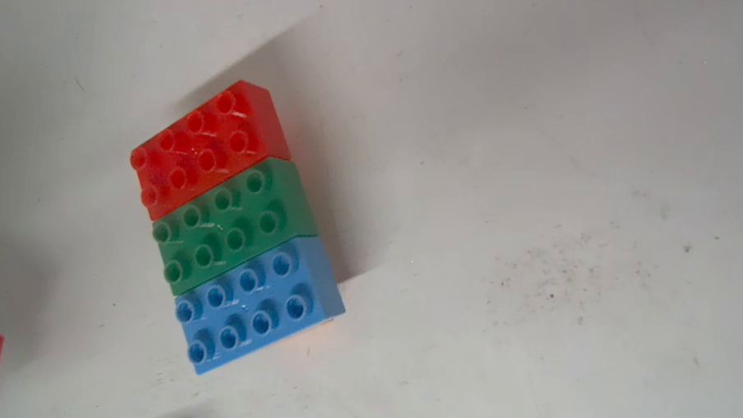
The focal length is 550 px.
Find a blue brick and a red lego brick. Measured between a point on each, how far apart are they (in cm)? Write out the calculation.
Blue brick: at (274, 294), depth ≈ 21.2 cm
Red lego brick: at (225, 138), depth ≈ 22.4 cm
Gap in the image plane ≈ 6.2 cm
Depth gap = 22.4 − 21.2 = 1.2 cm
Distance = √(gap in the image plane² + depth gap²) = √(6.2² + 1.2²) = 6.3 cm
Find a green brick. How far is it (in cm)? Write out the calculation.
Position in the image: (246, 216)
Opposite edges: (161, 255), (303, 191)
Size in the image = √((303 − 161)² + (255 − 191)²) = 156 px
True size ≈ 6.7 cm
Depth = focal length × true size / size in the image = 550 × 6.7 / 156 = 23.6 cm
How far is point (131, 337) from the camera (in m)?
0.28
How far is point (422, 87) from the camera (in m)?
0.24
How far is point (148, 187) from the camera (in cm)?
23.2
